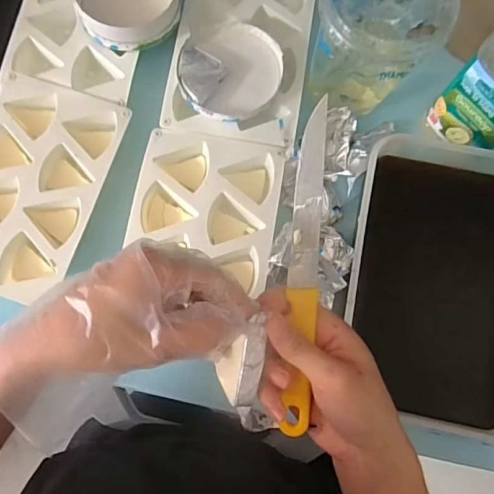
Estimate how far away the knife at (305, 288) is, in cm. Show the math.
Edges: (312, 113), (294, 438)
Physical span across the line of sight ≈ 20.3 cm
Apparent span = √((312 - 294)² + (438 - 113)²) = 325 px
Focal length ≈ 450 px
Distance = focal length · physical span / apparent span = 450 · 20.3 / 325 = 28.1 cm
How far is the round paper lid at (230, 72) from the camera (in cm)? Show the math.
Edges: (177, 72), (283, 72)
Physical span across the line of sight ≈ 11.3 cm
Apparent span = 283 - 177 = 106 px
Distance = focal length · physical span / apparent span = 450 · 11.3 / 106 = 48.0 cm
